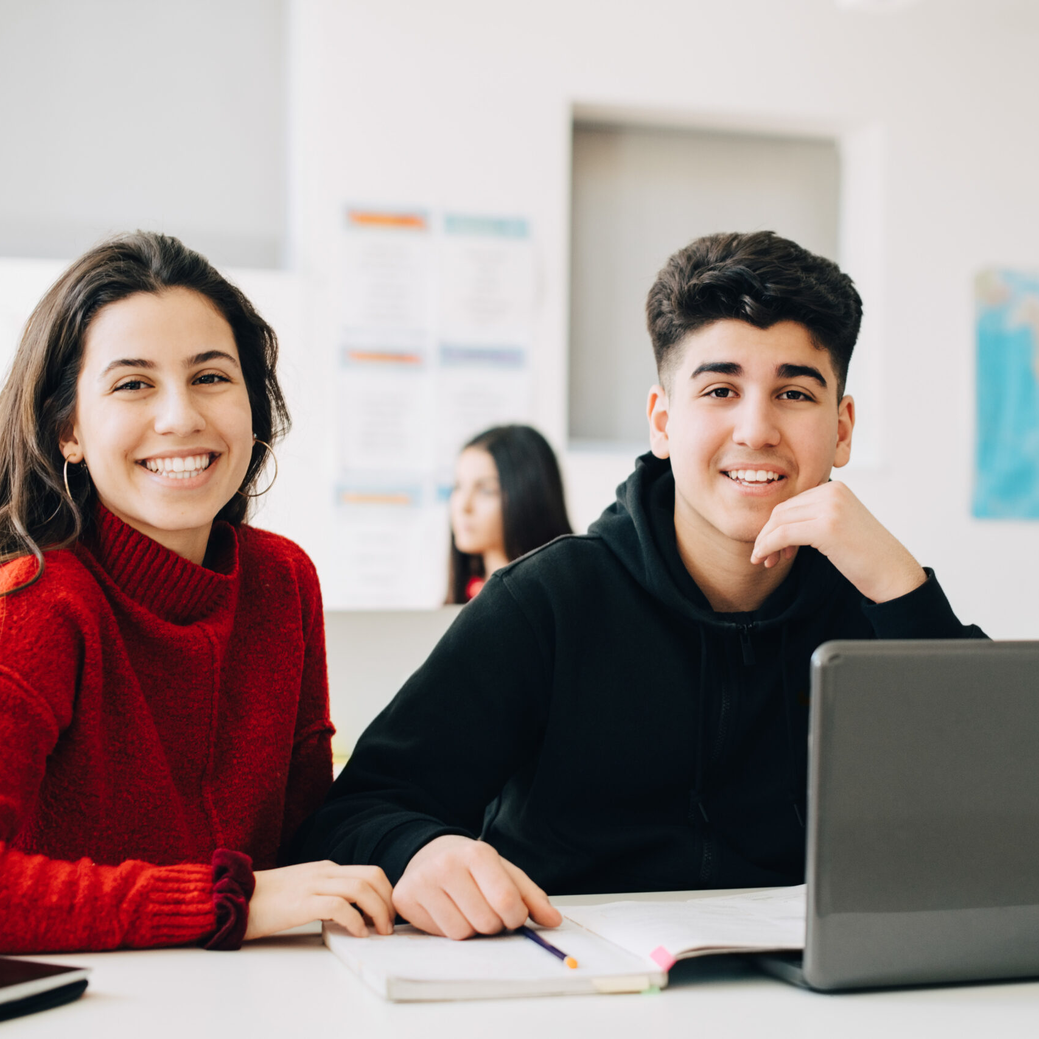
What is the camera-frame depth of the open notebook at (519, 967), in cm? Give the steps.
Edges: (352, 970), (804, 930)
True span parallel to the image plane ≈ 28.1 cm
Span in pixels = √((804 - 352)² + (970 - 930)²) = 454 px
Focal length ≈ 1330 px
Depth = focal length × true span / span in pixels = 1330 × 28.1 / 454 = 82.3 cm
